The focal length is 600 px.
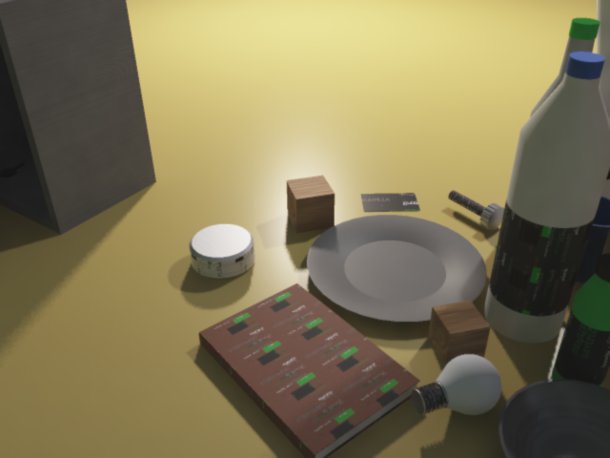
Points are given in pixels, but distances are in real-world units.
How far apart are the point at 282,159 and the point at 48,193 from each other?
15.61 inches

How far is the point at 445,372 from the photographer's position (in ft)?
1.92

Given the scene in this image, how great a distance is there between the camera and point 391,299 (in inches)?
29.07

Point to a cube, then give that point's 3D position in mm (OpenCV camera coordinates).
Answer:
(310, 203), at (7, -36, 848)

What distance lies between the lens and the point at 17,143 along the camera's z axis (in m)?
1.09

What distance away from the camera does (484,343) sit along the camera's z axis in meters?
0.65

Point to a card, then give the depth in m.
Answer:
(390,202), 0.935 m

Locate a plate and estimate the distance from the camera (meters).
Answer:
(395, 266), 0.793 meters

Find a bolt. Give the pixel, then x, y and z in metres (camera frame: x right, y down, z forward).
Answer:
[486,214], at (0.256, -0.021, 0.850)

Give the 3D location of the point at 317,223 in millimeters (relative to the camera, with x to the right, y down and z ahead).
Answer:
(19, -8, 870)

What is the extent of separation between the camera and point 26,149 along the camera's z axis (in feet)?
3.52

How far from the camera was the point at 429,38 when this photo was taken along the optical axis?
1.67 metres

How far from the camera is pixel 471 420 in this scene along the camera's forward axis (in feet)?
1.94

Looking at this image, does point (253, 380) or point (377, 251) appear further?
point (377, 251)

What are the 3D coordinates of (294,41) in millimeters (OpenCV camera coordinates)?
(-28, -516, 1658)

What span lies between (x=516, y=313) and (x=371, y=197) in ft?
1.12

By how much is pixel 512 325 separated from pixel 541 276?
0.08 metres

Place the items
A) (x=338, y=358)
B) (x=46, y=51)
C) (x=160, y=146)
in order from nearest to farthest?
(x=338, y=358)
(x=46, y=51)
(x=160, y=146)

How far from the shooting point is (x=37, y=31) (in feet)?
2.45

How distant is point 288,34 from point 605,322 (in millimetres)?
1359

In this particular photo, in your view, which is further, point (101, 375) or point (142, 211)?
point (142, 211)
